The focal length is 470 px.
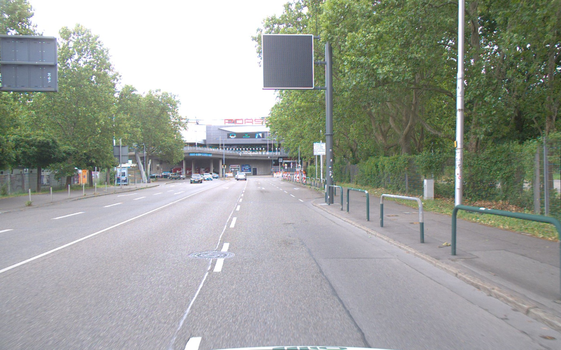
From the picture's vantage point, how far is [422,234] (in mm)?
11105

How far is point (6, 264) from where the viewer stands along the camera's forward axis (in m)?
8.47

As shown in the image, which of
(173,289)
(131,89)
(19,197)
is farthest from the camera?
(131,89)

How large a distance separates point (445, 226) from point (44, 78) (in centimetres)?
1874

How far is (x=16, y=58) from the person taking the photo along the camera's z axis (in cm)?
2154

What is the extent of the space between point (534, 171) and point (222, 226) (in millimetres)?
9359

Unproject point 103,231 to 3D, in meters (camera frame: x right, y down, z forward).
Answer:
(-4.89, 1.53, 12.69)

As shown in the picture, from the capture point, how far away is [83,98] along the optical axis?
4097 centimetres

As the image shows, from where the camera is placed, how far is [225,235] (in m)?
11.7

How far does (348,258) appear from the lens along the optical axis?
28.5 ft

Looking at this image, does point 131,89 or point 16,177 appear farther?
point 131,89

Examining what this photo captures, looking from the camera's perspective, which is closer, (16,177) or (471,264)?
(471,264)

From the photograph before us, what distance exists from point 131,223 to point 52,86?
10699mm

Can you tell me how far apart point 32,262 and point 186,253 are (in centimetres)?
271

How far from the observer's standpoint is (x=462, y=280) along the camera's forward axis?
271 inches

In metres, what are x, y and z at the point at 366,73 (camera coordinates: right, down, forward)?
(3.11, -3.57, 17.95)

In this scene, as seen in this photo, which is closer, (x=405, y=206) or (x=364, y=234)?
(x=364, y=234)

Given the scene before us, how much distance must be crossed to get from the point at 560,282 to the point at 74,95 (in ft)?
154

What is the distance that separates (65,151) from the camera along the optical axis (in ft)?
123

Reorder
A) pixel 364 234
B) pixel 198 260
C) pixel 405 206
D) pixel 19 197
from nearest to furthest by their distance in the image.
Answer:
pixel 198 260 → pixel 364 234 → pixel 405 206 → pixel 19 197

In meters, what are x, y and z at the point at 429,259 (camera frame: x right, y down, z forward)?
(2.53, 1.47, 8.28)

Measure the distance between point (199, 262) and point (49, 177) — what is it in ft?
123

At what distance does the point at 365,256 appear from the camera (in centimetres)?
890
